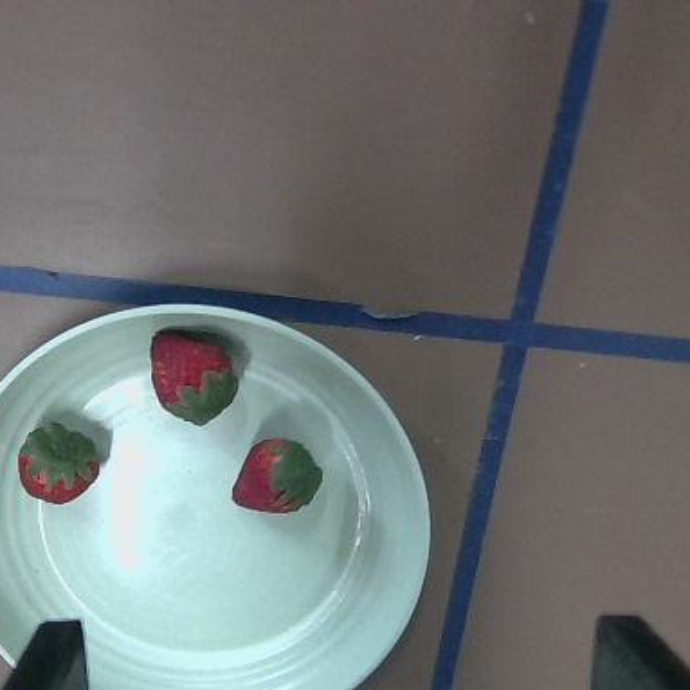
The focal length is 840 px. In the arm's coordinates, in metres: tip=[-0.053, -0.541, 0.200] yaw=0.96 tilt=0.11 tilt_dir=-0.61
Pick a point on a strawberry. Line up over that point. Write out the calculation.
Strawberry: pixel (276, 481)
Going straight down, the gripper lands at: (316, 382)
Error right in the picture ≈ -0.016 m
Error up in the picture ≈ -0.035 m
Picture right, in the arm's axes = (cos(yaw), sin(yaw)) = (cos(0.96), sin(0.96)) = (0.574, 0.819)
Picture up, in the arm's axes = (-sin(yaw), cos(yaw)) = (-0.819, 0.574)
Move = error right * picture right + error up * picture up = -0.016 * (0.574, 0.819) + (-0.035) * (-0.819, 0.574) = (0.019, -0.033) m
Goal = tip + move = (-0.053, -0.541) + (0.019, -0.033) = (-0.034, -0.574) m
Length of the move = sqrt(0.019^2 + (-0.033)^2) = 0.038 m
Lined up before moving (within 0.02 m)? 0.038 >= 0.02, so no
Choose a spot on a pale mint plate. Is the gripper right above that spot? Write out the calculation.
Pale mint plate: pixel (233, 620)
Going straight down, the gripper lands at: (316, 382)
Error right in the picture ≈ -0.037 m
Error up in the picture ≈ -0.113 m
Picture right, in the arm's axes = (cos(yaw), sin(yaw)) = (cos(0.96), sin(0.96)) = (0.574, 0.819)
Picture up, in the arm's axes = (-sin(yaw), cos(yaw)) = (-0.819, 0.574)
Move = error right * picture right + error up * picture up = -0.037 * (0.574, 0.819) + (-0.113) * (-0.819, 0.574) = (0.071, -0.095) m
Goal = tip + move = (-0.053, -0.541) + (0.071, -0.095) = (0.018, -0.636) m
Length of the move = sqrt(0.071^2 + (-0.095)^2) = 0.119 m
Lined up (within 0.02 m)? 0.119 >= 0.02, so no
